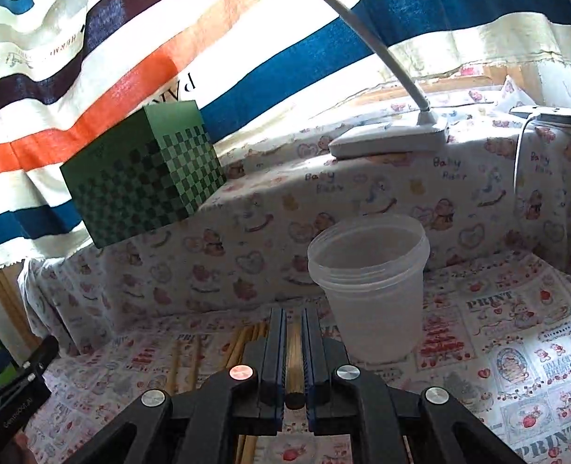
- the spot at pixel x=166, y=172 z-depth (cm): 28.0
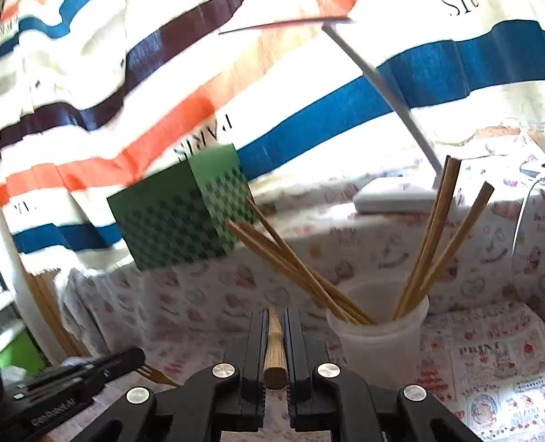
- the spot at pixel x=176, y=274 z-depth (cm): 41.1
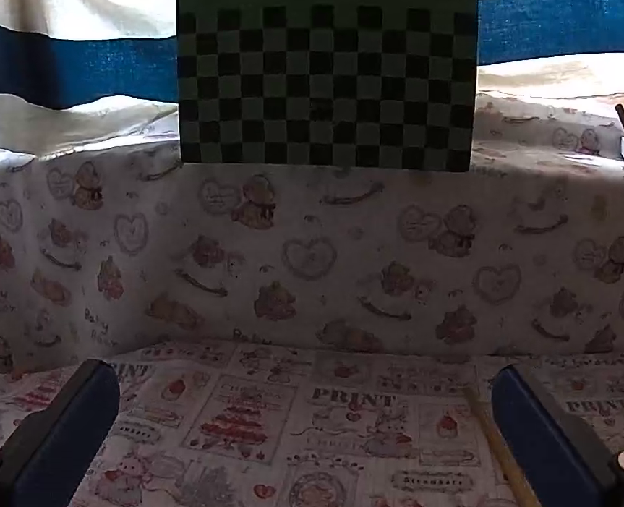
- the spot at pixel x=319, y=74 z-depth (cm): 23.1
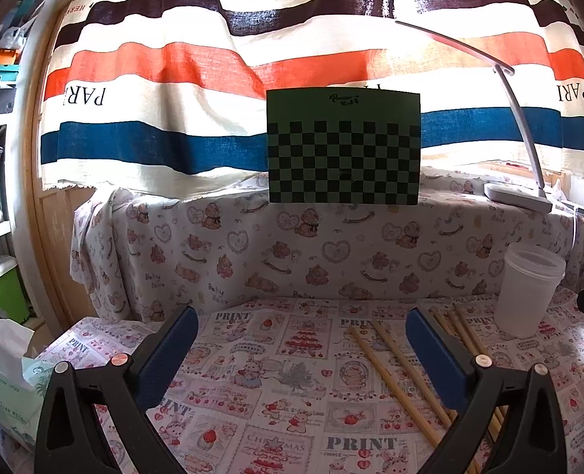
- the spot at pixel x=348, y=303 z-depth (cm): 32.1
